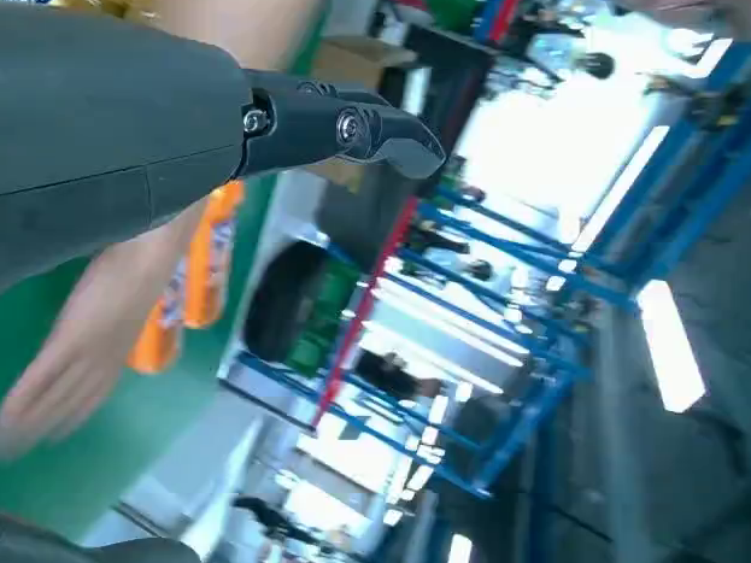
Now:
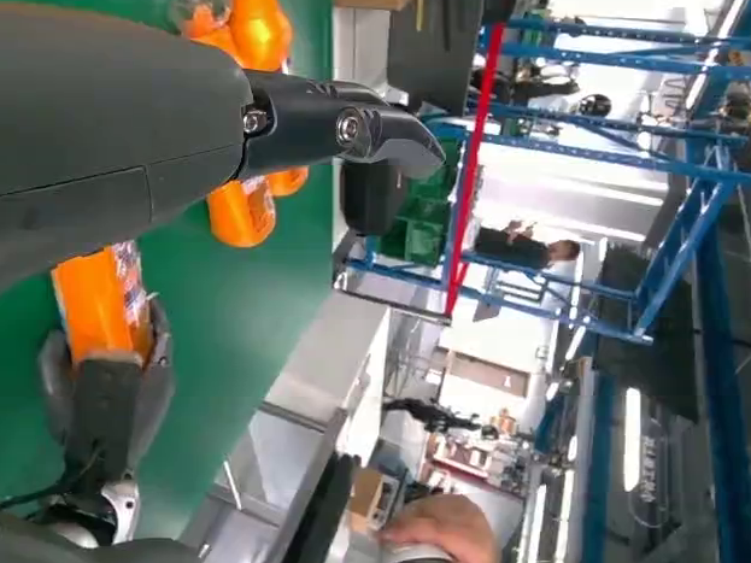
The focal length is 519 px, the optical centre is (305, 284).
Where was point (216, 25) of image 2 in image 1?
hidden
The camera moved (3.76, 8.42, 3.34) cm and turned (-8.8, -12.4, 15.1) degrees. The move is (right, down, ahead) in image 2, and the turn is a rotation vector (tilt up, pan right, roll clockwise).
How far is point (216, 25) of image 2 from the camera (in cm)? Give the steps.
Same point in image 1: hidden, so can't triangulate
Depth by eye: about 51.8 cm
